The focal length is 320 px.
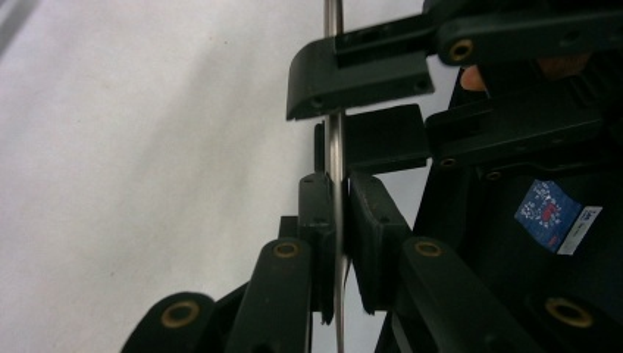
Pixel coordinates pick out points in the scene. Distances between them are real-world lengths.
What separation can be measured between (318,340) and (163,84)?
0.159 metres

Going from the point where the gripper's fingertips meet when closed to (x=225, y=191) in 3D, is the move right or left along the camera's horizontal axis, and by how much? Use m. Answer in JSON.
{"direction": "left", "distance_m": 0.055}

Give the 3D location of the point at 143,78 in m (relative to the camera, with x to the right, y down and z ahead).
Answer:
(-0.087, -0.051, 0.164)

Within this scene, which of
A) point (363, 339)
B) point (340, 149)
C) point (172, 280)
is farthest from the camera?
point (363, 339)

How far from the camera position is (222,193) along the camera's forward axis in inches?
6.60

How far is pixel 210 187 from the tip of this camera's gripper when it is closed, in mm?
82

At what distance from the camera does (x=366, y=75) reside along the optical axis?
0.071 meters

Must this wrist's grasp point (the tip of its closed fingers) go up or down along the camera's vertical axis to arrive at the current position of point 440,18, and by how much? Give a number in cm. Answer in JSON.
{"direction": "up", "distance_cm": 4.2}

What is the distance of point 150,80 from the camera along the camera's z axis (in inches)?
6.51

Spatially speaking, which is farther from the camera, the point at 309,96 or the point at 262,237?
the point at 262,237

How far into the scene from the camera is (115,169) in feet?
0.509

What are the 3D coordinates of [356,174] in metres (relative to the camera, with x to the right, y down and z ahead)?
(0.014, -0.001, 0.096)

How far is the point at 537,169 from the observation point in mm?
119

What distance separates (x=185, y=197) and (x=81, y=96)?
0.231 feet

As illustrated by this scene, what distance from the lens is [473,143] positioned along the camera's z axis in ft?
0.380

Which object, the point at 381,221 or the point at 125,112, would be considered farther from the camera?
the point at 125,112

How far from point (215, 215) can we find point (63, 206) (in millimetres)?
68

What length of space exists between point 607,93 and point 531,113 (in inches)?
0.82

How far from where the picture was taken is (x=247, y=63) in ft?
0.594

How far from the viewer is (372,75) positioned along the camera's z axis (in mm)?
70

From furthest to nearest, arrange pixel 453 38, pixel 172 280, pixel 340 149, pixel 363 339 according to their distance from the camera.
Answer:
pixel 363 339 → pixel 172 280 → pixel 340 149 → pixel 453 38

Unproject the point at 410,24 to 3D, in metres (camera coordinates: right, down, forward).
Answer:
(0.022, -0.034, 0.070)

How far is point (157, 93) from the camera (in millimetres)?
166

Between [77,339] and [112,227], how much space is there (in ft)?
0.165

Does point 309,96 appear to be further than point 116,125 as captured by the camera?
No

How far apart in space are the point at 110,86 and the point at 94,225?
70 millimetres

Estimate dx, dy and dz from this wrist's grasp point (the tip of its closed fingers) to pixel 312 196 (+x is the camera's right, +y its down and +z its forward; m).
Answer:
(-0.009, -0.002, -0.030)
